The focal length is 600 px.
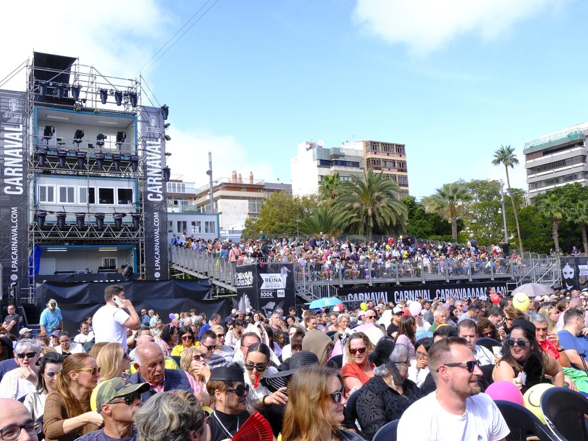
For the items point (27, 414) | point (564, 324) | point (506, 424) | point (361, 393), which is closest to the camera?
point (27, 414)

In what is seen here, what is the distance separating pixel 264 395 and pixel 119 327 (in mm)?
3629

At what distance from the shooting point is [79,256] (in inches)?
1447

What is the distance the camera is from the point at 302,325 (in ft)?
42.1

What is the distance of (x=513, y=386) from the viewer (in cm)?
492

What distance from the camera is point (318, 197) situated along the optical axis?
217 ft

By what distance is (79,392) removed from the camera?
4514mm

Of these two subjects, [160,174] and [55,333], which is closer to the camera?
[55,333]

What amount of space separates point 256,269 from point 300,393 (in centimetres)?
1968

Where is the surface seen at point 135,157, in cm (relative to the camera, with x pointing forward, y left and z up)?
(3846, 1013, 399)

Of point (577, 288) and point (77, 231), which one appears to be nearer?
point (577, 288)

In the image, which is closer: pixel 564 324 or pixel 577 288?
pixel 564 324

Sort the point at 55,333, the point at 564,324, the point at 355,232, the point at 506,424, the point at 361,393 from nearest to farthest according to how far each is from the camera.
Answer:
the point at 506,424 → the point at 361,393 → the point at 564,324 → the point at 55,333 → the point at 355,232

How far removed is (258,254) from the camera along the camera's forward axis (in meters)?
29.4

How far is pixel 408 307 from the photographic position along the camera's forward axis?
13.6 m

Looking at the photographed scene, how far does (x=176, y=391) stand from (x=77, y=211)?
35057mm

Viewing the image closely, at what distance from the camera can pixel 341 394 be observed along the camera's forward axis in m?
3.48

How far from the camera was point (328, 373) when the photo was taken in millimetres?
3364

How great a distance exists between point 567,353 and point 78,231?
3266cm

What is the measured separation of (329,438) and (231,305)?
20690 mm

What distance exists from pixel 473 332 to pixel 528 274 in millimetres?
28132

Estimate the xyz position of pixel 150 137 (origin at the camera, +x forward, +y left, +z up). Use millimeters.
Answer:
(34911, 8329, 4783)

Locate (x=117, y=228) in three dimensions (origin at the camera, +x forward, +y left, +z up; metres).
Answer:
(36.45, 10.70, -0.47)
